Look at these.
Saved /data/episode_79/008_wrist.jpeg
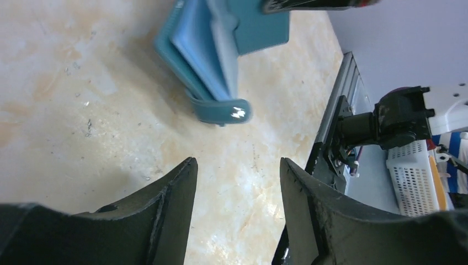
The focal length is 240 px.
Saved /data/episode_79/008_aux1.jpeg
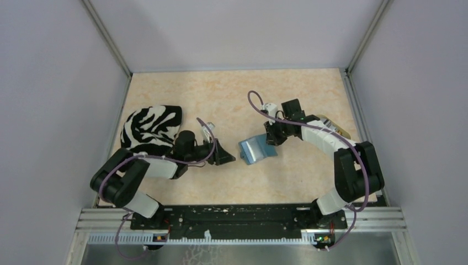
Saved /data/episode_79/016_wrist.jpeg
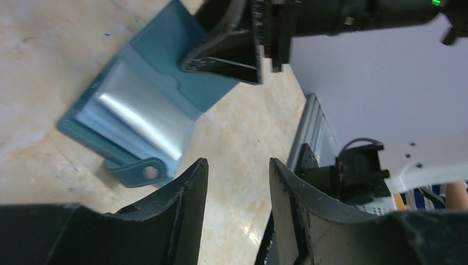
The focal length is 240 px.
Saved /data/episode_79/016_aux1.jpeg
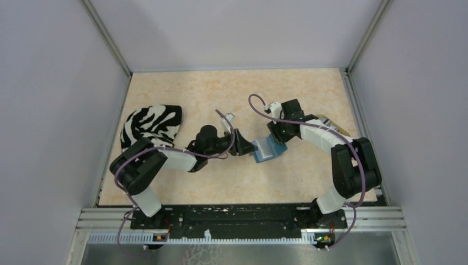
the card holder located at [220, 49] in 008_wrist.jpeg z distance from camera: 203 mm
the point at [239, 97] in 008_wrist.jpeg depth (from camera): 270 mm
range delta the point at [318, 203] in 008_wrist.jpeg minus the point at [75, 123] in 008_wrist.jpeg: -66 mm
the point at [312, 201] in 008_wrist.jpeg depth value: 84 mm
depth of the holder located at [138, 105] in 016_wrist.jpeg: 205 mm
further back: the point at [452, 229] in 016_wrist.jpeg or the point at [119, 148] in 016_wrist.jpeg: the point at [119, 148] in 016_wrist.jpeg
